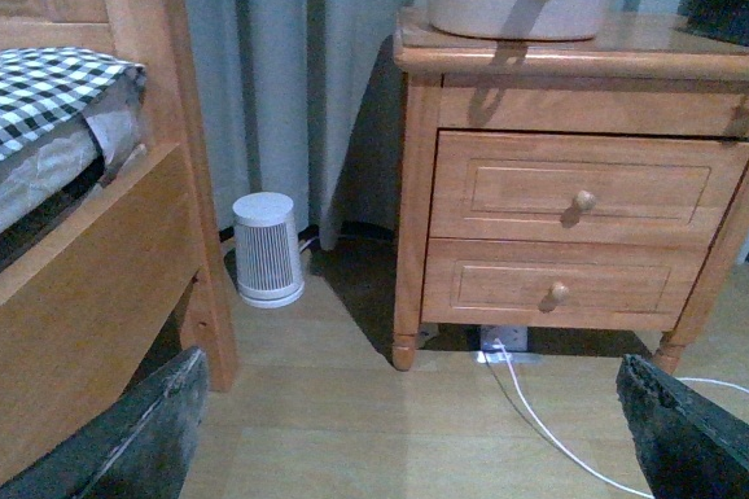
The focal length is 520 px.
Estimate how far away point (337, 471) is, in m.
0.70
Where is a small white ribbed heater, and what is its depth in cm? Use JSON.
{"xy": [270, 276], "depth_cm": 95.2}
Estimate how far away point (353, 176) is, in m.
1.10
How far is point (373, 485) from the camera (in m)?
0.68
